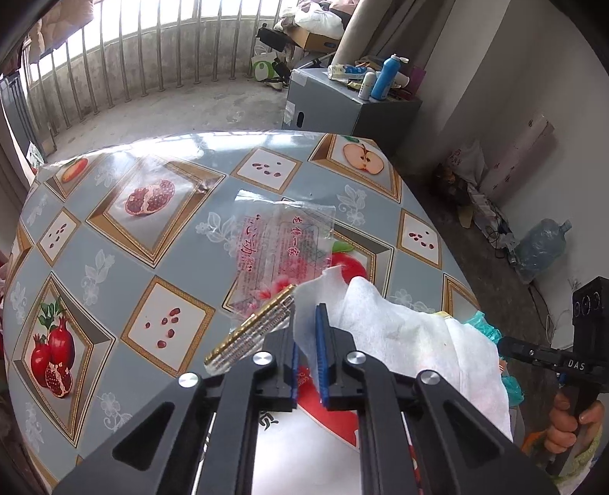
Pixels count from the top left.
Operator: How far from the camera would you say the grey box at x=343, y=108 is (cm)? Digits only.
Robot: 71.6
Operator: Point x=215, y=275 vs the white tissue at x=401, y=328: is the first one farther from the camera? Answer yes or no.
Robot: yes
Operator: How far into the scene is the gold-edged wrapper at x=252, y=330, counting from the camera (cm)? Digits only.
Robot: 13.1
Operator: From this vantage point, how far off is the round table at x=111, y=235 (cm)? Digits only.
Robot: 19.4
Operator: Report the depth value at point x=318, y=222. Use cm. Digits only.
Robot: 24.4
